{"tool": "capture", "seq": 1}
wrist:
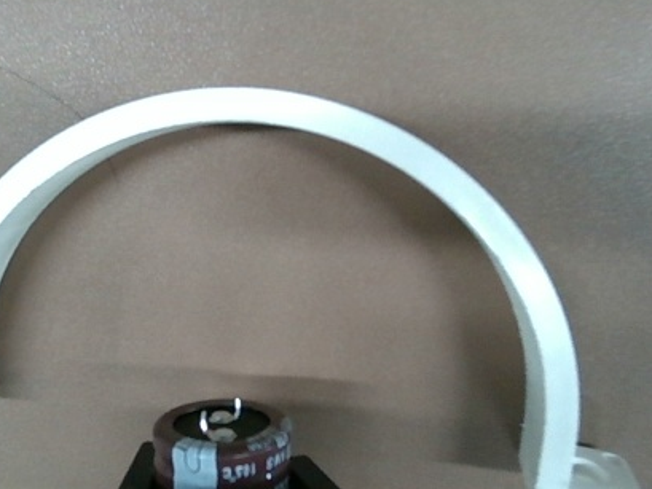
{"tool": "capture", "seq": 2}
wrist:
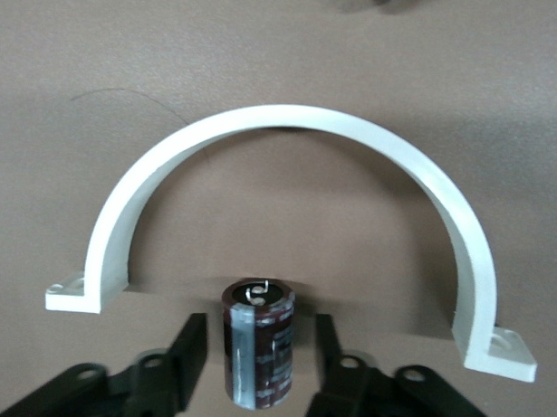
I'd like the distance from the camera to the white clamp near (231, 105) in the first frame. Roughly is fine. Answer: 13 cm
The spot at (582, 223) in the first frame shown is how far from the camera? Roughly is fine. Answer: 16 cm
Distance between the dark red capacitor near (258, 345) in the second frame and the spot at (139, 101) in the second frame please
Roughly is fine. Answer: 11 cm
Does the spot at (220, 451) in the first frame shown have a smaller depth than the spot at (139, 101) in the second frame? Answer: Yes
